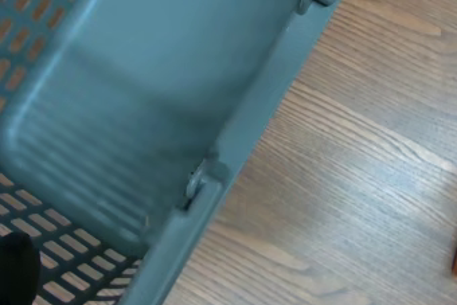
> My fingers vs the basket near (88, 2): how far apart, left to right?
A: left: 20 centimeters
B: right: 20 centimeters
A
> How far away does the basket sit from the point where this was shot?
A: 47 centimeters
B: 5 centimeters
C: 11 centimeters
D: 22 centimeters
A
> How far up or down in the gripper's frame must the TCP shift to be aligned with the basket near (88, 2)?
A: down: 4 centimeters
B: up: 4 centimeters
A
